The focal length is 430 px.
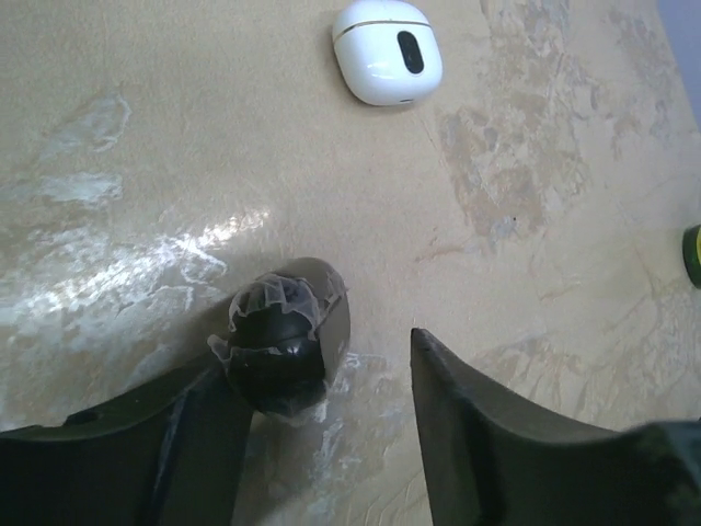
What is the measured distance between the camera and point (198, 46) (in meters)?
0.158

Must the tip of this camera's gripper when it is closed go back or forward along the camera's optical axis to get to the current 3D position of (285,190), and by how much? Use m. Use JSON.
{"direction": "forward", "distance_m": 0.021}

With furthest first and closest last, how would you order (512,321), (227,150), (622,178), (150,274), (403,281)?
(622,178)
(512,321)
(403,281)
(227,150)
(150,274)

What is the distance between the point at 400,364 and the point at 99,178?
134 mm

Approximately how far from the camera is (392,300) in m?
0.190

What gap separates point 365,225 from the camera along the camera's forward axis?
187 mm

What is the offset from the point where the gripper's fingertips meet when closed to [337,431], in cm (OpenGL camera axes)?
(0.1, -4.0, -1.7)

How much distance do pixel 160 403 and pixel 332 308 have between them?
0.175 ft

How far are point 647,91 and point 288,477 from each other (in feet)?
1.446

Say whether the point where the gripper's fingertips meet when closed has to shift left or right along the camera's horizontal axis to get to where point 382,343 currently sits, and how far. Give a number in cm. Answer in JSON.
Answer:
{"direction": "right", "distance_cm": 1.9}

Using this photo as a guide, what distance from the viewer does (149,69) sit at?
0.147 meters

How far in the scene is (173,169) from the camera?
14.6 cm

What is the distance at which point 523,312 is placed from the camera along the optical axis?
0.238 m

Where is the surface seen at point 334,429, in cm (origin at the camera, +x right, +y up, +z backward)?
(-0.9, -6.3, -16.5)

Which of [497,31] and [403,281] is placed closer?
[403,281]

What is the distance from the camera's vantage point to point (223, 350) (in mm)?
108

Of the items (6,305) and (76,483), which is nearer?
(76,483)

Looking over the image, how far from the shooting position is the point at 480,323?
0.218m

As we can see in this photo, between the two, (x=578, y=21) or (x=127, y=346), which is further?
(x=578, y=21)

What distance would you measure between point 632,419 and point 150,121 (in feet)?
1.089

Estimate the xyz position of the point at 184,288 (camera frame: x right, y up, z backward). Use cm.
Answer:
(-5.8, -0.7, -14.2)

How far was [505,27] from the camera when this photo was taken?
0.272m

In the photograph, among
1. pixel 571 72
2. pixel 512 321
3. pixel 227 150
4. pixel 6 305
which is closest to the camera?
pixel 6 305

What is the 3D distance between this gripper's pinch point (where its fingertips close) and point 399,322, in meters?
0.049

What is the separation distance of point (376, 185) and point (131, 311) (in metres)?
0.112

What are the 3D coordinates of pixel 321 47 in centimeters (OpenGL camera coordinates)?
(-1.6, 9.7, -18.9)
